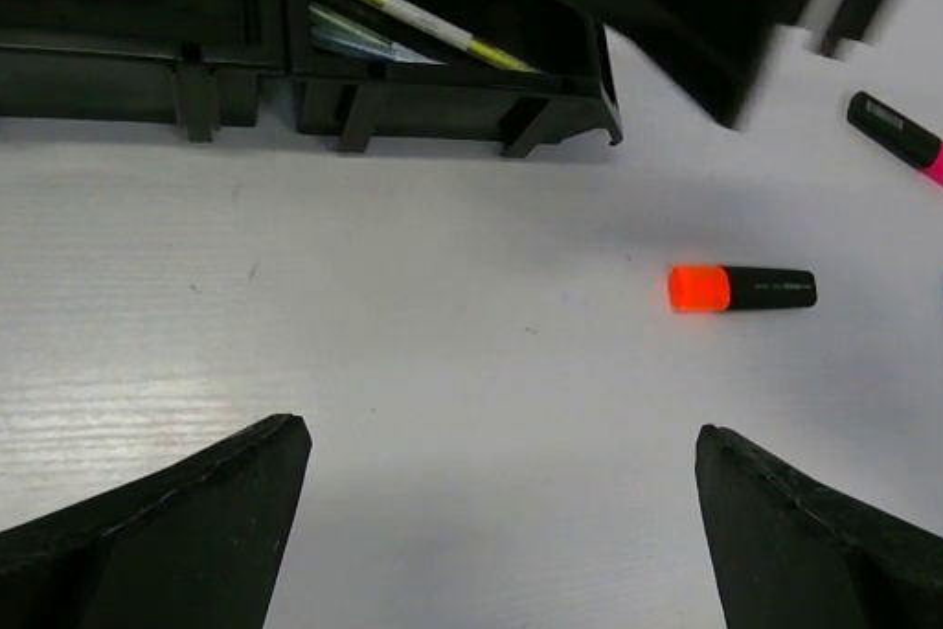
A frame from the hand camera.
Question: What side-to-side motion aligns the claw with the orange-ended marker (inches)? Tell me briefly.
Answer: Maybe 4.1 in right.

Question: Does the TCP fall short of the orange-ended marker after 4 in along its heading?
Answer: Yes.

